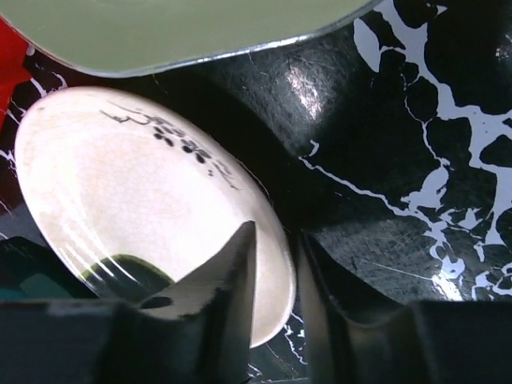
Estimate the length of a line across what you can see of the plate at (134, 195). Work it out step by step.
Physical span: about 13.1 cm
Edge pixels: (16, 162), (289, 252)
Apparent span = sqrt((289 - 16)^2 + (252 - 162)^2) = 287 px
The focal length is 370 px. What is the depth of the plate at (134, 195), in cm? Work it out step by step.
Distance from the camera = focal length * physical span / apparent span = 370 * 13.1 / 287 = 16.9 cm
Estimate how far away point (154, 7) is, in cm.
11.1
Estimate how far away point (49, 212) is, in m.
0.184
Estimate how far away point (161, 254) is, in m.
0.186
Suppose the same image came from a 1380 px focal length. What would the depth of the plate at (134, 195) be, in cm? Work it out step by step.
Distance from the camera = focal length * physical span / apparent span = 1380 * 13.1 / 287 = 63.0 cm
